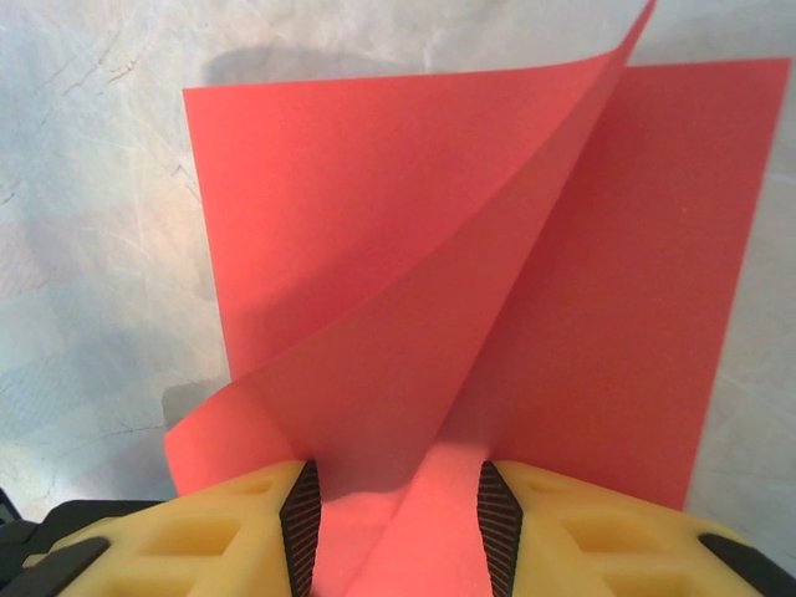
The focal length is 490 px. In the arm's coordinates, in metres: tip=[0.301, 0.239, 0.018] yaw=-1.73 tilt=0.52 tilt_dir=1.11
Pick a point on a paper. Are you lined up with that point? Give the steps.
Paper: at (377, 208)
Where the gripper would land: (415, 465)
Gap right in the picture ≈ -0.006 m
Gap up in the picture ≈ 0.052 m
Picture right, in the arm's axes = (cos(yaw), sin(yaw)) = (cos(-1.73), sin(-1.73)) = (-0.159, -0.987)
Picture up, in the arm's axes = (-sin(yaw), cos(yaw)) = (0.987, -0.159)
Move = gap right × picture right + gap up × picture up = -0.006 × (-0.159, -0.987) + 0.052 × (0.987, -0.159) = (0.052, -0.002) m
Goal = tip + move = (0.301, 0.239) + (0.052, -0.002) = (0.353, 0.237) m
Length of the move = √(0.052² + (-0.002)²) = 0.052 m
Lined up (within 0.02 m)? 0.052 ≥ 0.02, so no
